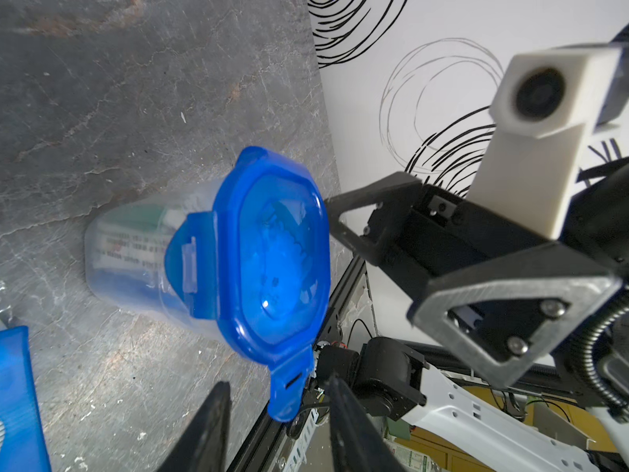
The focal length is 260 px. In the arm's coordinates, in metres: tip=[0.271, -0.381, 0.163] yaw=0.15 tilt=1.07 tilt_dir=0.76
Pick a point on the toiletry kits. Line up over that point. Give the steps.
Toiletry kits: at (132, 244)
Spot straight below the gripper: (93, 325)
Error right in the image ~ -0.008 m, ignoring height (the point only appears right of the landing spot because of the viewpoint)
Error up in the image ~ 0.050 m
Image right, in the arm's axes = (cos(yaw), sin(yaw)) = (cos(0.15), sin(0.15)) = (0.989, 0.149)
Image up, in the arm's axes = (-sin(yaw), cos(yaw)) = (-0.149, 0.989)
Move = error right * image right + error up * image up = -0.008 * (0.989, 0.149) + 0.050 * (-0.149, 0.989) = (-0.015, 0.048) m
Goal = tip + move = (0.271, -0.381) + (-0.015, 0.048) = (0.256, -0.333) m
Length of the move = sqrt((-0.015)**2 + 0.048**2) = 0.050 m
Lined up before moving (within 0.02 m)? 0.050 >= 0.02, so no
